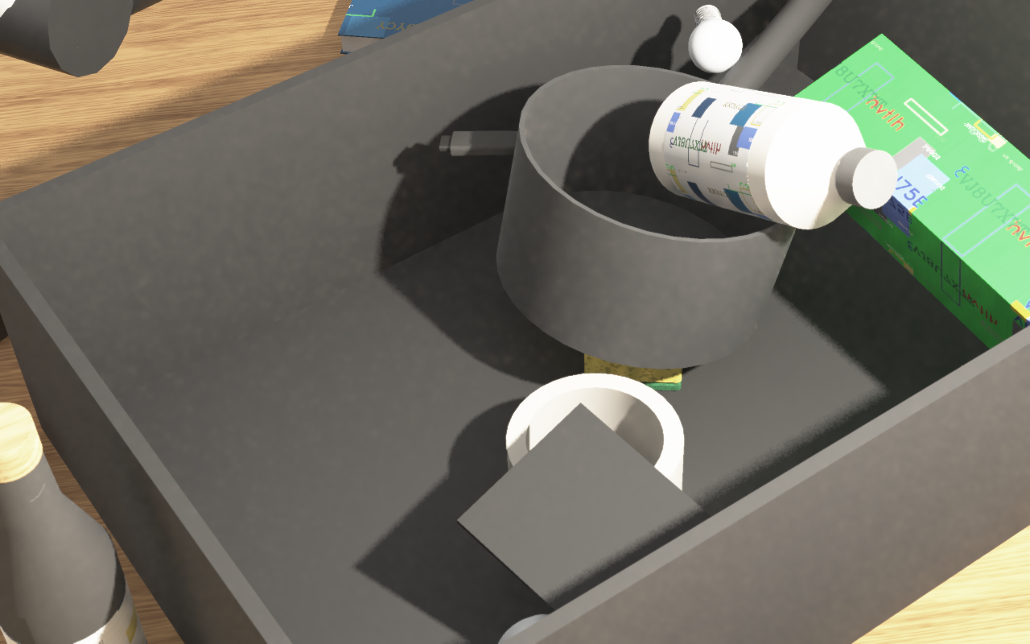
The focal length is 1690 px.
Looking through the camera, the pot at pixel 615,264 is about 916 millimetres away.
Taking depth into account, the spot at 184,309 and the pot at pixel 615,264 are 274 millimetres apart.
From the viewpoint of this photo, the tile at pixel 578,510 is 865 millimetres away.
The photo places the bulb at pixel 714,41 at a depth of 1037 millimetres.
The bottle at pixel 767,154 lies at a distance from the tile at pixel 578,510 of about 208 millimetres.
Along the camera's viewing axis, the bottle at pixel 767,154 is 878 millimetres out.
